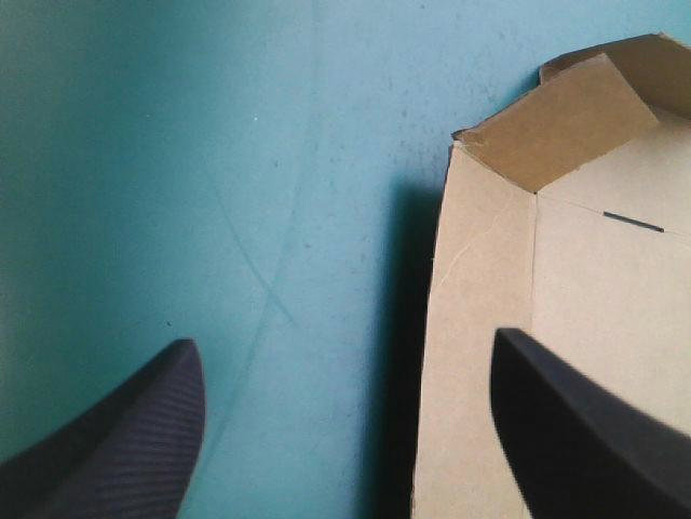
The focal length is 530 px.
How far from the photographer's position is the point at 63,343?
0.253 meters

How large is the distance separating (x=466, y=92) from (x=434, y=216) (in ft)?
0.310

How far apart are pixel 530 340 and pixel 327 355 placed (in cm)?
20.0

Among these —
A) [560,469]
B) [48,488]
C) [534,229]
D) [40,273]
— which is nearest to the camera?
[48,488]

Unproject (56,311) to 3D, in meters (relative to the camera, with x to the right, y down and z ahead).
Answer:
(-0.134, 0.037, 0.254)

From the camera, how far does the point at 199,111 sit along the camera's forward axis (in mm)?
297

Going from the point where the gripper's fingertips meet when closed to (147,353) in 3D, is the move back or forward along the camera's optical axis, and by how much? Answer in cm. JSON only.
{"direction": "forward", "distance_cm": 14.5}

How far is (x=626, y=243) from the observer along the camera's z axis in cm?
39.2

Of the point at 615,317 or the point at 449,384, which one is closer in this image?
the point at 449,384

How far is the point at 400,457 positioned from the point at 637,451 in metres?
0.249

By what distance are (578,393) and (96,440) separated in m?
0.075

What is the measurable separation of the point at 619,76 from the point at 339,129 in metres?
0.151

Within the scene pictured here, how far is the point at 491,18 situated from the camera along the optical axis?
38.8 centimetres

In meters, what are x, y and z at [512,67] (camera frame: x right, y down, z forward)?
(0.123, -0.119, 0.386)

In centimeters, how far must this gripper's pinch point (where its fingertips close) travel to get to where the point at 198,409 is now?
3.3

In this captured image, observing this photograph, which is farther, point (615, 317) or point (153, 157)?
point (615, 317)

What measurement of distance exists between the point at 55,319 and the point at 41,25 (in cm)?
15.0

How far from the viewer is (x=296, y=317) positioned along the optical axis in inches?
11.61

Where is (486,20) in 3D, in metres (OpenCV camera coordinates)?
(0.104, -0.152, 0.385)

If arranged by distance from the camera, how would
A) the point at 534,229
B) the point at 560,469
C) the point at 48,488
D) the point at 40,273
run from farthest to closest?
1. the point at 534,229
2. the point at 40,273
3. the point at 560,469
4. the point at 48,488

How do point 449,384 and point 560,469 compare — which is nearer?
point 560,469

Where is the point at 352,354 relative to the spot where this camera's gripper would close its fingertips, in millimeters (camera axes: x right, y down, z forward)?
(5, 37, 182)

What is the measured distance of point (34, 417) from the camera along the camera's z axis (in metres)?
0.244

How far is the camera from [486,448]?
0.971 ft

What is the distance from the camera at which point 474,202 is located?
31.8 cm

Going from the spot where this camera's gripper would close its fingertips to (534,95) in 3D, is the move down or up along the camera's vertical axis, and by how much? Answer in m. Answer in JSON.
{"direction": "up", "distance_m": 0.103}

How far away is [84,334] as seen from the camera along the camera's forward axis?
0.257 metres
